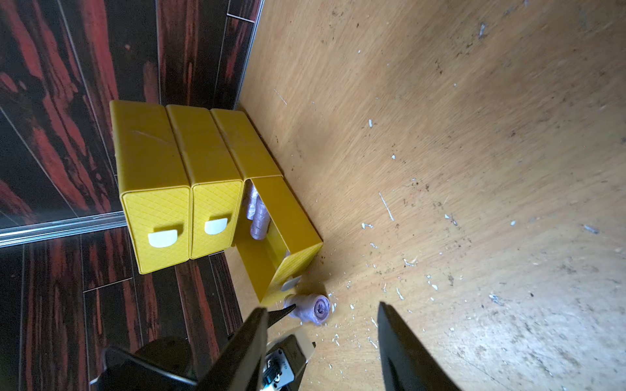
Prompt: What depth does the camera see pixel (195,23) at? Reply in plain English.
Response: Along the camera's viewing axis, pixel (195,23) is 40.1 cm out.

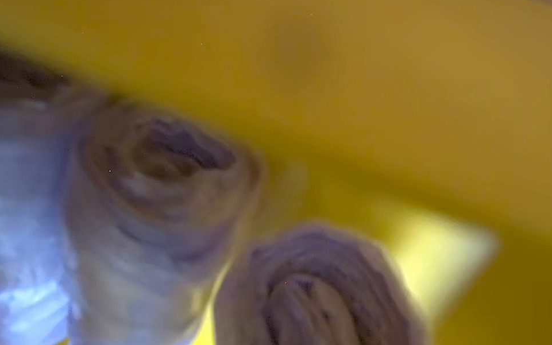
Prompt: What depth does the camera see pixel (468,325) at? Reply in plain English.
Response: Along the camera's viewing axis, pixel (468,325) is 10.4 cm out.

